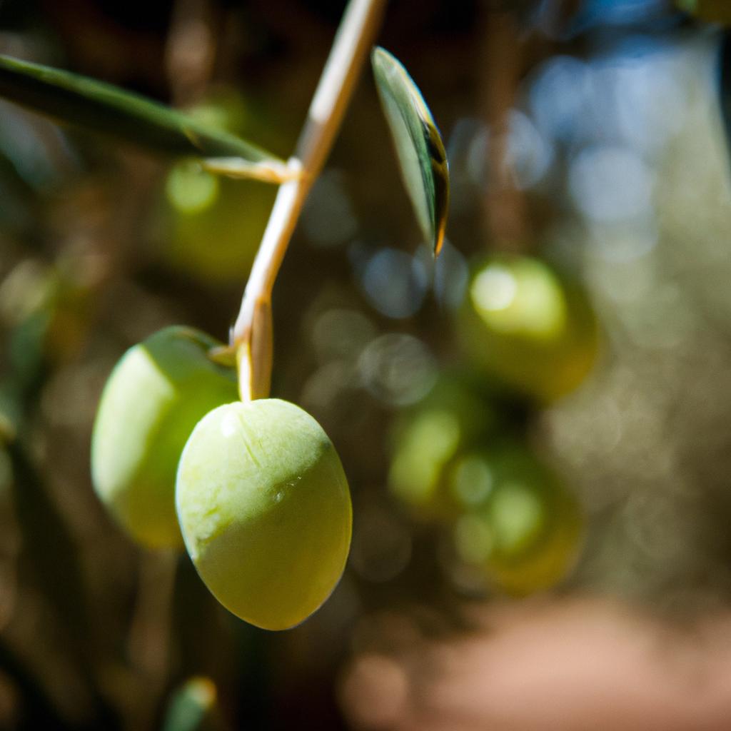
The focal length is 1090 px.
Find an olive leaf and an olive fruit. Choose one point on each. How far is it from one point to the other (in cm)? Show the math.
Olive leaf: at (415, 145), depth ~ 11.2 cm
Olive fruit: at (265, 510), depth ~ 10.7 cm
Difference in the image plane ~ 4.0 cm
Depth difference = 11.2 - 10.7 = 0.5 cm
Total distance = sqrt(difference in the image plane**2 + depth difference**2) = sqrt(4.0**2 + 0.5**2) = 4.0 cm
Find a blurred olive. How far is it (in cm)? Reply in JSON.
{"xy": [517, 520], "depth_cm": 16.4}
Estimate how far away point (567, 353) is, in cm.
17.1
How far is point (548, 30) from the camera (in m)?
0.20
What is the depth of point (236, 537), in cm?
10.7
